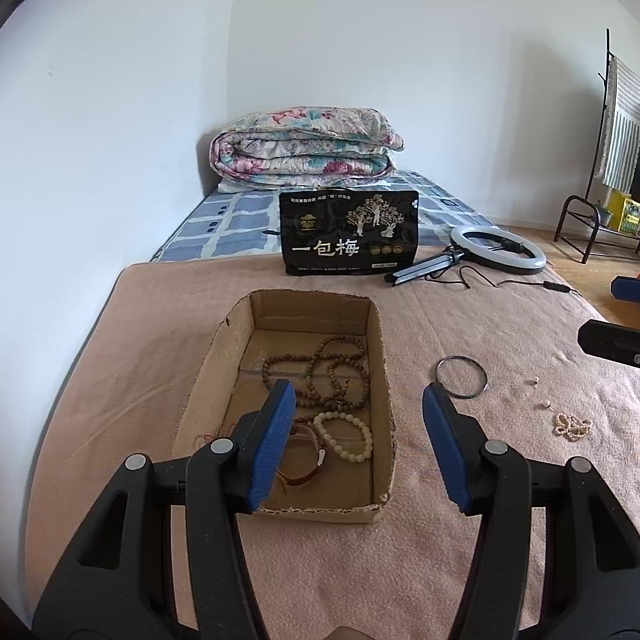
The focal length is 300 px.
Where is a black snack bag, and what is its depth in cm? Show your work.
Pixel: (356, 232)
Opposite edges: (281, 231), (417, 230)
Apparent size = √((417 − 281)² + (231 − 230)²) = 136 px
True size ≈ 23.3 cm
Depth = focal length × true size ÷ apparent size = 300 × 23.3 ÷ 136 = 51.4 cm
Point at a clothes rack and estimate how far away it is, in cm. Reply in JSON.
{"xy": [589, 218], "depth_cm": 154.7}
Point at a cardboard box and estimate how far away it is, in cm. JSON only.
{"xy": [272, 321], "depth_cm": 39.3}
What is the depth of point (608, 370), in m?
0.360
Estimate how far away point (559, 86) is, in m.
1.279
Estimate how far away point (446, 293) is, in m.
0.510
